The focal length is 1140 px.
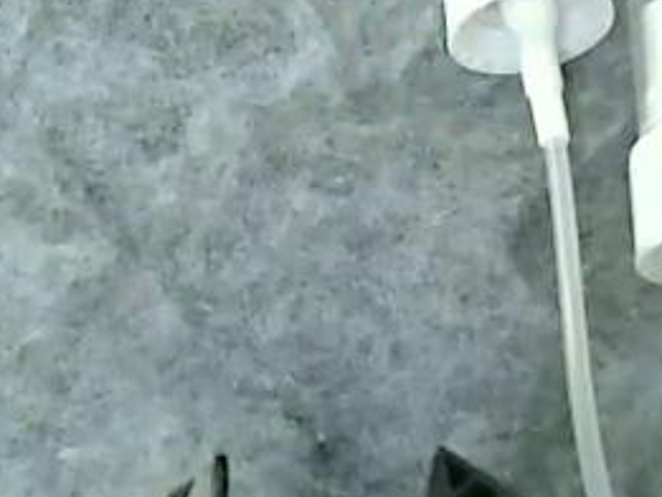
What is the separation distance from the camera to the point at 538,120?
154mm

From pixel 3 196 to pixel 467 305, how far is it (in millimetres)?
67

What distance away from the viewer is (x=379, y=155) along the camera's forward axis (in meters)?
0.16

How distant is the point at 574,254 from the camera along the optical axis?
5.96 inches

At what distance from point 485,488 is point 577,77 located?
0.215ft

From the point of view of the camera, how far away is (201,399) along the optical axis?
151 mm

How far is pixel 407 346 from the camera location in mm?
151

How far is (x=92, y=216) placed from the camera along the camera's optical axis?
0.16 meters

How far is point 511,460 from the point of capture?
144 mm

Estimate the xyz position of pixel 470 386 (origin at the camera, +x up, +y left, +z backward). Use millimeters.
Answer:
(-18, -18, -148)

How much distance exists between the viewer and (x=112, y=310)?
6.16 inches

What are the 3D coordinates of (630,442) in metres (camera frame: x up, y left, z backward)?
(-0.025, -0.038, -0.144)

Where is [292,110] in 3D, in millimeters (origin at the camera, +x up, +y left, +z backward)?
(20, 5, -165)

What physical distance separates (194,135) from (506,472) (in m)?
0.07

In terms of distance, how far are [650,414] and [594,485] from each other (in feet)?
0.04

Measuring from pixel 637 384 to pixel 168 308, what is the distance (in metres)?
0.06

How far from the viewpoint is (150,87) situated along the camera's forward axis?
0.17m

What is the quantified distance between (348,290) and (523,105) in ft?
0.12
